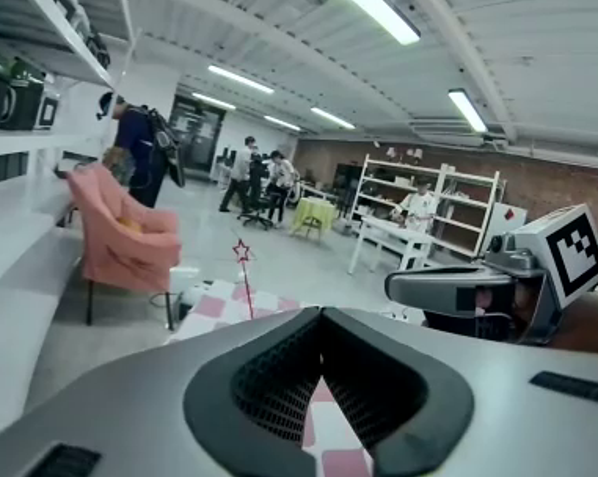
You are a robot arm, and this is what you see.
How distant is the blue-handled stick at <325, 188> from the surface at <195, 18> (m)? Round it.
Not visible.
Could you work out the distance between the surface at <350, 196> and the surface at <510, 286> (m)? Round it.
4.7
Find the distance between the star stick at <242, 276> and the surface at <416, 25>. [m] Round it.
3.1
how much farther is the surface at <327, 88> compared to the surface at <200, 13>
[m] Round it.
1.6
